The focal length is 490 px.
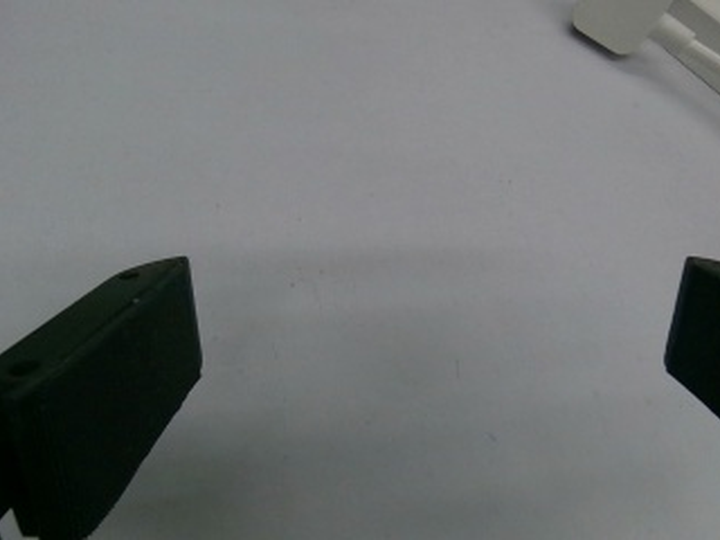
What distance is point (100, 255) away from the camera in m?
0.134

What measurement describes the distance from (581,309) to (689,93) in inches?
6.03

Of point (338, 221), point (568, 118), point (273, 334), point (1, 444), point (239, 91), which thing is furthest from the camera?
point (568, 118)

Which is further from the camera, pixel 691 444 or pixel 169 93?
pixel 169 93

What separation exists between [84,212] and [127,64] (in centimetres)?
6.2

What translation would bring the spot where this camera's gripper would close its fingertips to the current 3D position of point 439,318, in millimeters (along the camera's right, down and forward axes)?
(4, 12, 30)

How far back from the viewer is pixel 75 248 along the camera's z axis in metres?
0.134

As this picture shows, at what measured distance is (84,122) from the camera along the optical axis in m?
0.155

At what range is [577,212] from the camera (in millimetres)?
171

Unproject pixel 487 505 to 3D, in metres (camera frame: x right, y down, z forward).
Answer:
(0.031, 0.057, 0.116)

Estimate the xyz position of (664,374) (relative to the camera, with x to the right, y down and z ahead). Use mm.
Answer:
(94, 32, 142)

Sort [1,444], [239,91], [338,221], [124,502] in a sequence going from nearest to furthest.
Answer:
[1,444] < [124,502] < [338,221] < [239,91]

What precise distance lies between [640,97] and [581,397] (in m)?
0.156

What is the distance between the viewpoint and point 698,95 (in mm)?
225

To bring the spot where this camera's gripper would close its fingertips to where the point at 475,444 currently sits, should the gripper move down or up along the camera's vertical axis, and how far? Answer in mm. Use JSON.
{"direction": "down", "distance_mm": 43}

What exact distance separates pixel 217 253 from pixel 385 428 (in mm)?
66

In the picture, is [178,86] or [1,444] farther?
[178,86]

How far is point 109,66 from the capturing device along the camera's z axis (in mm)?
169

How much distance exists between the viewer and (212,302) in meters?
0.133

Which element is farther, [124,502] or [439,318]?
[439,318]

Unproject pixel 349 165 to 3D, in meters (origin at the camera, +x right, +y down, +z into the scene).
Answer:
(-0.003, -0.035, 0.164)

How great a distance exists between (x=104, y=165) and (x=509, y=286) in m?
0.126

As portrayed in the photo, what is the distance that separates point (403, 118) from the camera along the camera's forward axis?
0.591 ft

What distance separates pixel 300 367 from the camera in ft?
0.417

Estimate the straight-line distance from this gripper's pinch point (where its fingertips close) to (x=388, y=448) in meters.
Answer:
0.045

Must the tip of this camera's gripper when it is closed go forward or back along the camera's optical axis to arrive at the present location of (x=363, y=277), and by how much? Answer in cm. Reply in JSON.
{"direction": "forward", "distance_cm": 3.3}
